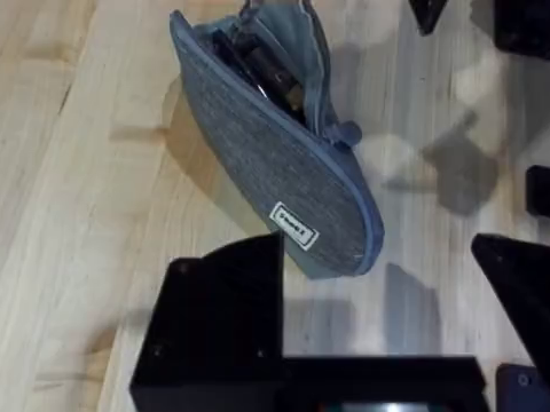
the bag near <265, 160> depth estimate	280 mm
the spot at pixel <337, 157> camera distance	265 mm
lens-to-spot at pixel <303, 308> distance	319 mm
the spot at pixel <179, 128> camera distance	358 mm
